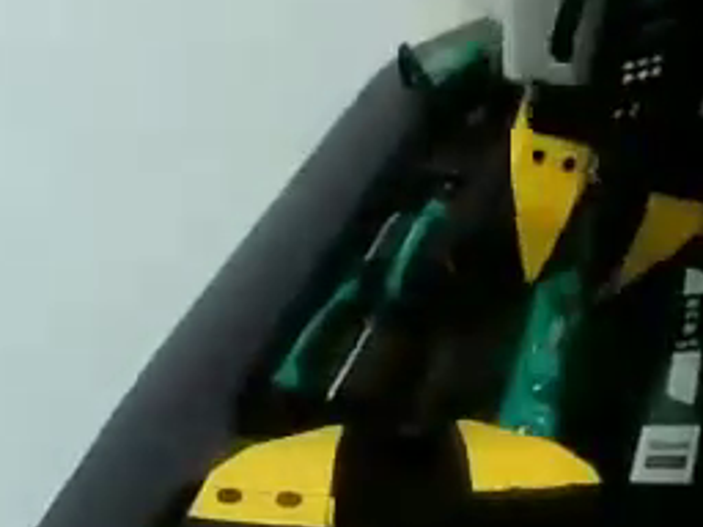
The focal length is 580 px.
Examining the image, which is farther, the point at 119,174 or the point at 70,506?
the point at 119,174

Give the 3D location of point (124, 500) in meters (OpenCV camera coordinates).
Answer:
(-0.135, 0.144, 0.306)

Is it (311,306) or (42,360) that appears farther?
(42,360)

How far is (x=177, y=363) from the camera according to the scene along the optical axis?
39.9 cm

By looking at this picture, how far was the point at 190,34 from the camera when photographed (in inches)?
18.71

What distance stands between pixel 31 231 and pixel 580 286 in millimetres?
379

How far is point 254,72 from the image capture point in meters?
0.518

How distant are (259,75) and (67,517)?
41.4 centimetres

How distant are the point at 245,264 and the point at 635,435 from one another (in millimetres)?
346

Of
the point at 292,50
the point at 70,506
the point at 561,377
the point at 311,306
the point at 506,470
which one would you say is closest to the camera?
the point at 506,470

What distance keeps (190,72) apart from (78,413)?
0.983 ft

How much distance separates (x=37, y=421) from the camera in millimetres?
383

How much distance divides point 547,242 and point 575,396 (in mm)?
47

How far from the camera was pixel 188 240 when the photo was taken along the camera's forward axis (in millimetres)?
475

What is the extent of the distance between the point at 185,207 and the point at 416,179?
0.785 ft

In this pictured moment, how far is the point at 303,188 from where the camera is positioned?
478 millimetres

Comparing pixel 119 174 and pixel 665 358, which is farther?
pixel 119 174

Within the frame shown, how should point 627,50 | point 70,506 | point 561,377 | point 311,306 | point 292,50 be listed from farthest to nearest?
point 292,50, point 70,506, point 311,306, point 561,377, point 627,50

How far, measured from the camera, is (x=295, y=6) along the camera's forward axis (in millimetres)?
548

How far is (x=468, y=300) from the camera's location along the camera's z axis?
0.706 ft

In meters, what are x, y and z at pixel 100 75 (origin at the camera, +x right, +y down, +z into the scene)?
(-0.208, -0.144, 0.424)

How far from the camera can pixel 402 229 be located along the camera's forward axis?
28.4cm

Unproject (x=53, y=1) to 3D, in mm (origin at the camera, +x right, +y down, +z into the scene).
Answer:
(-249, -200, 393)
